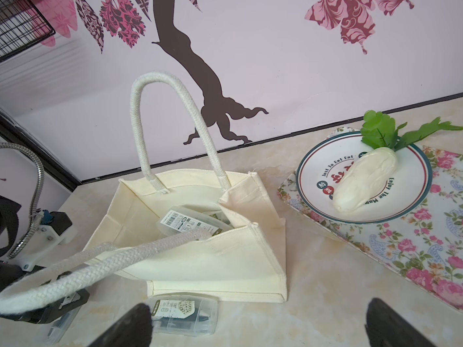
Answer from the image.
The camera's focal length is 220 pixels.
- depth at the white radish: 324 mm
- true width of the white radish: 56 mm
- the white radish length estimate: 123 mm
